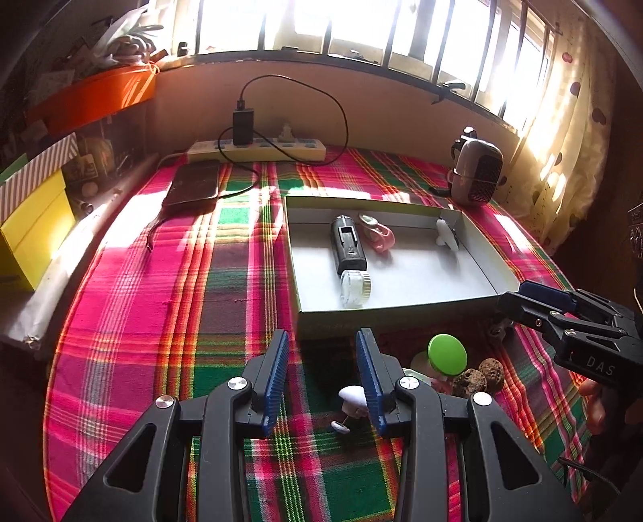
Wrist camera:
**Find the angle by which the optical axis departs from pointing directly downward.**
48°

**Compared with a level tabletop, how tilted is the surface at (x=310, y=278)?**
2°

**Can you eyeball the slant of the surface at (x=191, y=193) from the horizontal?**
1°

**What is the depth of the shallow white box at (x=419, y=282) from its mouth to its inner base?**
3.4 centimetres

